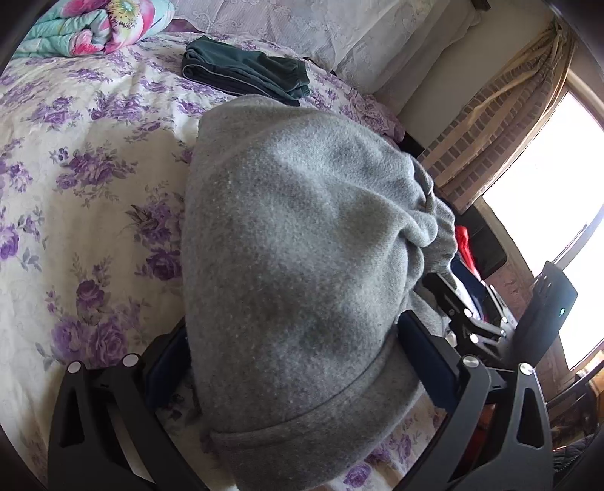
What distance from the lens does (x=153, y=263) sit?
0.331 feet

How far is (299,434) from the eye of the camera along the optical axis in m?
0.055

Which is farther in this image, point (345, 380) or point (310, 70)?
point (310, 70)

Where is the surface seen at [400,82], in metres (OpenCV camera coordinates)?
(0.453, -0.741, 0.774)

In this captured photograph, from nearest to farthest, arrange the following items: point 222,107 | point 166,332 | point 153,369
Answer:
point 153,369
point 166,332
point 222,107

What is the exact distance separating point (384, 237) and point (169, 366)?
10.6cm

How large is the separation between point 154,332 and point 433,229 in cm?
18.5

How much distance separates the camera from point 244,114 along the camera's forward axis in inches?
4.51

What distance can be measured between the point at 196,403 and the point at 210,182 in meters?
0.094

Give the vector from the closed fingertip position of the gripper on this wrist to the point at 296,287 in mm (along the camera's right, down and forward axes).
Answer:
(-1, -23, -63)

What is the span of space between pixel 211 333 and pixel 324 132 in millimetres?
106

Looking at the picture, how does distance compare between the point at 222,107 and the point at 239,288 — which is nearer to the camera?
the point at 239,288

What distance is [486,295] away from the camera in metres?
0.198

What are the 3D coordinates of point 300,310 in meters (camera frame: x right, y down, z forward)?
(0.000, 0.018, 0.066)

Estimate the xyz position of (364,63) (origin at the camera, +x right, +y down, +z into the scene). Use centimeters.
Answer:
(24.5, -69.3, 64.0)

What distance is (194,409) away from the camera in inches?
2.95

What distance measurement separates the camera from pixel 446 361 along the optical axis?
0.065 meters

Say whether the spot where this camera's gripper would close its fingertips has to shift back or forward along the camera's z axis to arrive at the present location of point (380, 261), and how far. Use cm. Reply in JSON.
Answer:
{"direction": "back", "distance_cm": 3.7}

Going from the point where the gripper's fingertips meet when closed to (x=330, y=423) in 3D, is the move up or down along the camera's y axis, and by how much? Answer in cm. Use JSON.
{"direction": "down", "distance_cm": 2.4}

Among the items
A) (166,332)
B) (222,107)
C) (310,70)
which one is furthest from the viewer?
(310,70)

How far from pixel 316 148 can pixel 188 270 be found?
3.18 inches

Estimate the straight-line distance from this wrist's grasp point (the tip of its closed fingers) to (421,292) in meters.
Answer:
0.110

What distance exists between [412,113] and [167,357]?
3.954 ft

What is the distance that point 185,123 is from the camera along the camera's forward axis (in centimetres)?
18.6

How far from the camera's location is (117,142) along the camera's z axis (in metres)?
0.119

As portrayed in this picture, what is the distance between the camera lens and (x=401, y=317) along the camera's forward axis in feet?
0.333

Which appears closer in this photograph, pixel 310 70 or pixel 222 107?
pixel 222 107
